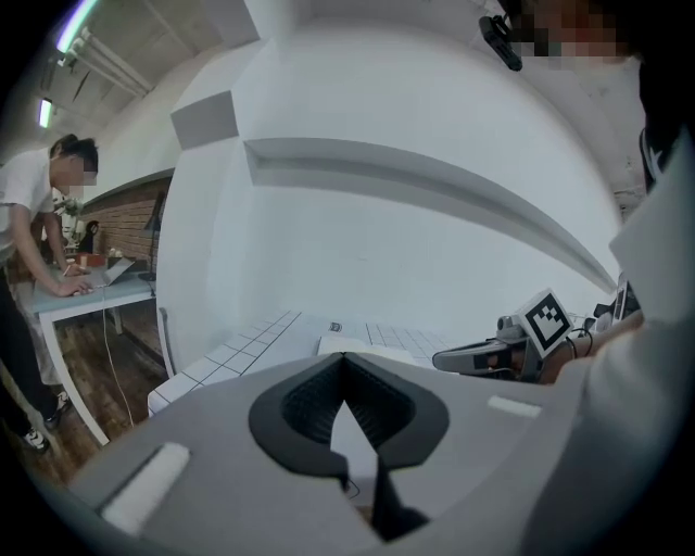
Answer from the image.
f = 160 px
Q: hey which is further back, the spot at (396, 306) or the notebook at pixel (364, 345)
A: spot at (396, 306)
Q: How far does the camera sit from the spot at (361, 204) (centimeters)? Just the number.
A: 69.2
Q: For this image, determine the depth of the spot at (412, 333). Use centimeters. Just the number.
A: 66.9
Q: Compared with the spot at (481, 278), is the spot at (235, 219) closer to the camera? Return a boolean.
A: true
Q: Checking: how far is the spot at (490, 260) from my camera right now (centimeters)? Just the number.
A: 70.8
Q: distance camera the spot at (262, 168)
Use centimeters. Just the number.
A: 67.9
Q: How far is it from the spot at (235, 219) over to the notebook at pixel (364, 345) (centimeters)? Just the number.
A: 72.4
